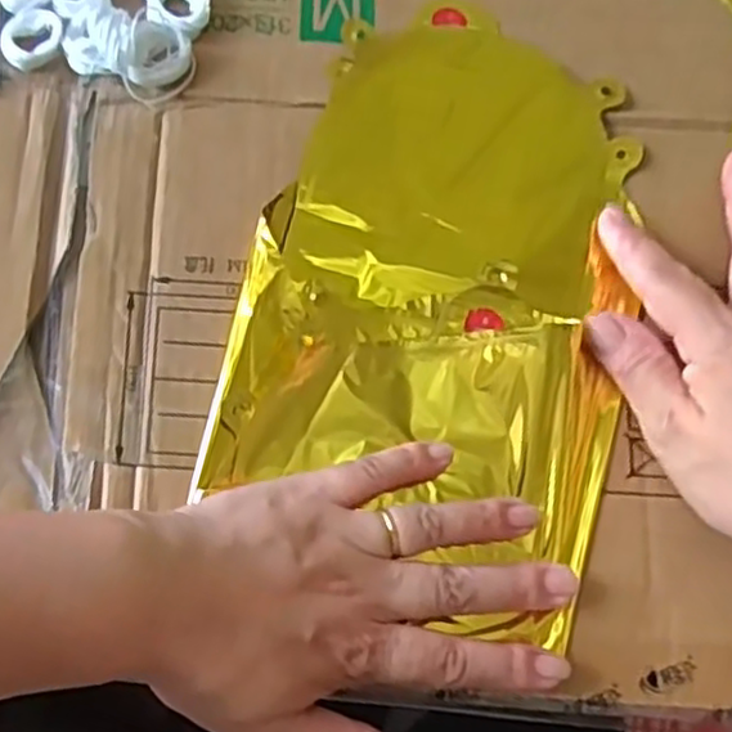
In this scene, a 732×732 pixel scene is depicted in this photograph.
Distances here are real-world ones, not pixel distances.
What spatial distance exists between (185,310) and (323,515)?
107mm

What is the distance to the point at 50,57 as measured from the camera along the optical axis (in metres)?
0.381

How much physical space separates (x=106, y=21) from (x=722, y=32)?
10.80 inches

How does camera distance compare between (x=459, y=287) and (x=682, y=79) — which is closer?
(x=459, y=287)

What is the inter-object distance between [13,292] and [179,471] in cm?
10.3

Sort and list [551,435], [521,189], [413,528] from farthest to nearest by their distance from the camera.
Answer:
1. [521,189]
2. [551,435]
3. [413,528]

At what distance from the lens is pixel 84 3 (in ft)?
1.277

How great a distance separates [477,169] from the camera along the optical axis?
0.397m

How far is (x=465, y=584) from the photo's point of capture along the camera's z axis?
1.039 ft

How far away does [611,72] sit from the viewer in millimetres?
423

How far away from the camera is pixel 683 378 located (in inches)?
13.80

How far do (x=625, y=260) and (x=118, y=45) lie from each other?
22.9 centimetres

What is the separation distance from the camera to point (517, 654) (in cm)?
31.6

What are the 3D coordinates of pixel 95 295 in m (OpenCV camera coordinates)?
(-0.113, -0.030, 0.347)

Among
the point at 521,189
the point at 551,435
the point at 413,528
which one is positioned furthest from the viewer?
the point at 521,189

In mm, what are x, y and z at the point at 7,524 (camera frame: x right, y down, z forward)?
(-111, 49, 247)

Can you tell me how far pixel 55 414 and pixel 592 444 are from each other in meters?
0.215

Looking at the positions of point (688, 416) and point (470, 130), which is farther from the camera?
point (470, 130)

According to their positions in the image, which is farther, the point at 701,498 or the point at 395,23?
the point at 395,23

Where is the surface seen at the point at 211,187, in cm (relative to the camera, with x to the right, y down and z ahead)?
(-6.8, -7.7, 37.3)

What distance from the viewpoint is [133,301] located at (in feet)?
1.145

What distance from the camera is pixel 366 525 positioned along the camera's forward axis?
0.313m

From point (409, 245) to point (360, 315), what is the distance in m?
0.041
